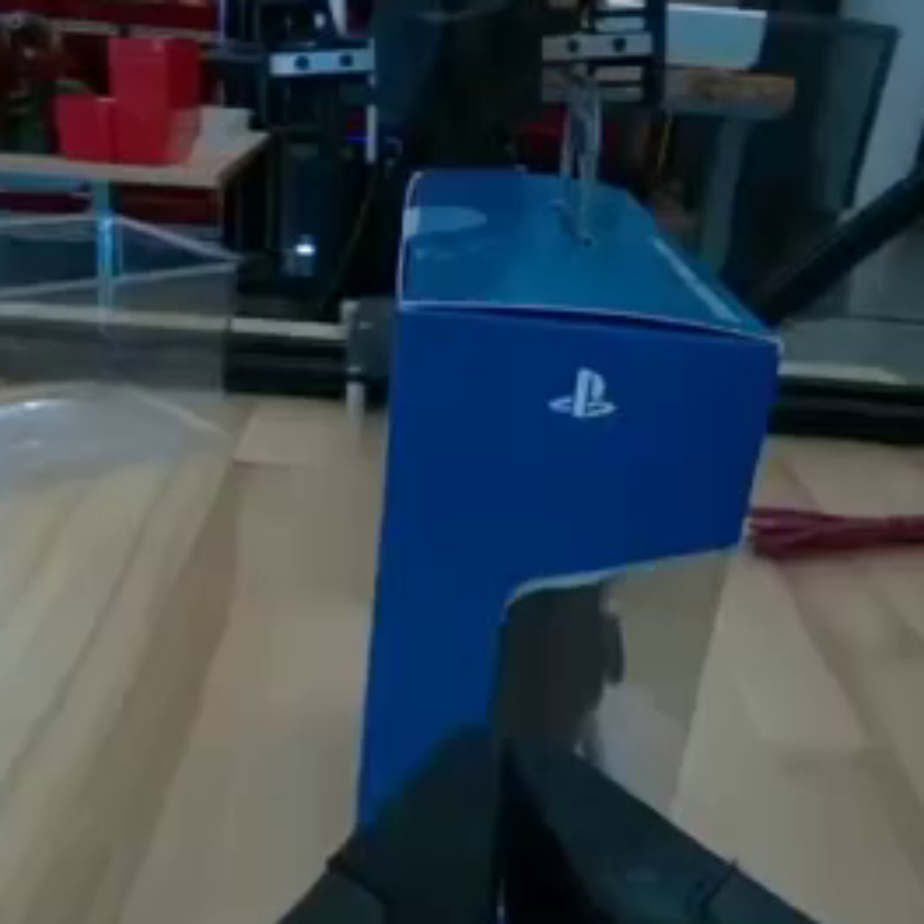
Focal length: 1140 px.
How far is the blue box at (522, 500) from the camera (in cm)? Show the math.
Actual size ≈ 6.3 cm
Endpoints: (386, 490), (742, 518)
Size in pixels = √((742 - 386)² + (518 - 490)²) = 357 px
Depth = focal length × actual size / size in pixels = 1140 × 6.3 / 357 = 20.1 cm
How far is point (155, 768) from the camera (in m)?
0.375
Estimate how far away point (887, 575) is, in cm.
55.3
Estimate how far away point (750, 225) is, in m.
2.503
